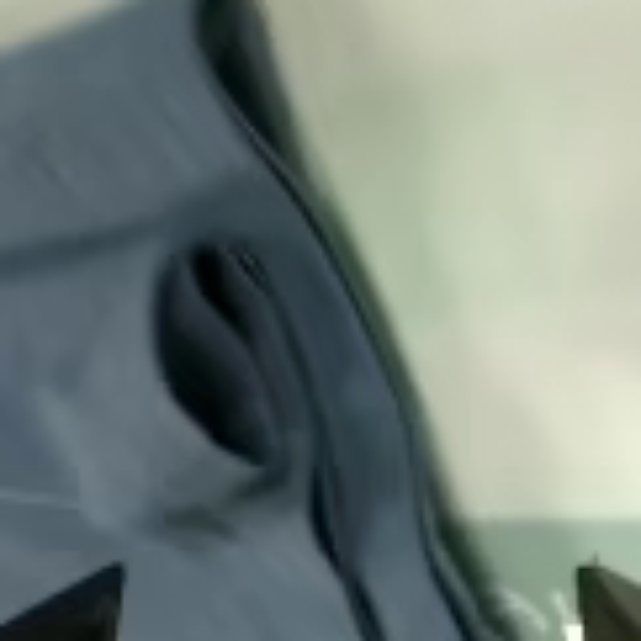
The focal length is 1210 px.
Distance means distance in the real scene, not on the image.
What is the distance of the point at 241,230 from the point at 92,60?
0.140ft

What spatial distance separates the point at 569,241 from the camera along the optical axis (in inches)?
7.80

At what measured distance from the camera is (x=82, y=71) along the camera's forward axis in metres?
0.235

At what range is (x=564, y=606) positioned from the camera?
0.232 meters

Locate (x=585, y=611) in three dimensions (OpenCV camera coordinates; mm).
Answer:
(42, 46, 190)

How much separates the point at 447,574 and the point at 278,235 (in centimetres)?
7.6

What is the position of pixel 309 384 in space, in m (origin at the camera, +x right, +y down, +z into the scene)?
(-0.002, 0.013, 0.240)

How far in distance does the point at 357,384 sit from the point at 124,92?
71 millimetres

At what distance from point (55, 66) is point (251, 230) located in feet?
0.166

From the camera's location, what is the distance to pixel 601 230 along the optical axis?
19.4 centimetres

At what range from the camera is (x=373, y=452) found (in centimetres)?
24.3

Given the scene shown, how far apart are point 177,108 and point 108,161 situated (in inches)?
0.88

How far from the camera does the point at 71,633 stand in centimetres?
16.5

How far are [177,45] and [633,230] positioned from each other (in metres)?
0.087

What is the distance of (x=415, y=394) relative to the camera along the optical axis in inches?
9.25

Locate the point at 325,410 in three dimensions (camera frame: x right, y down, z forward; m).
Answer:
(0.001, 0.018, 0.241)

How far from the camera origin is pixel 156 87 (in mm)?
226

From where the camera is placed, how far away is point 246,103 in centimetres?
22.4
